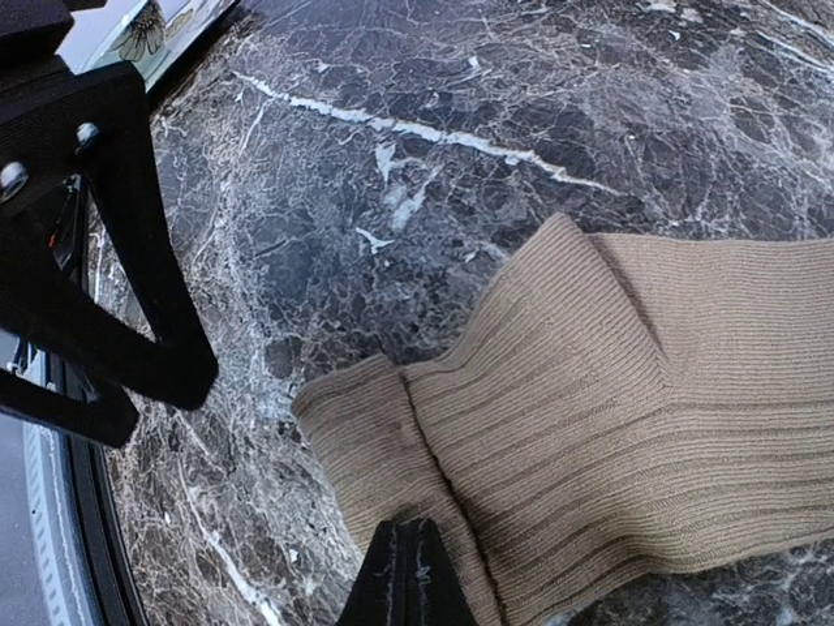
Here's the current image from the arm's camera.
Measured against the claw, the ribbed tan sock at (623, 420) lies right.
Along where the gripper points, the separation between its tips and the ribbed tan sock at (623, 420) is 8 mm.
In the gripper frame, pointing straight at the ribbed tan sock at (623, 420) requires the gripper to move up.
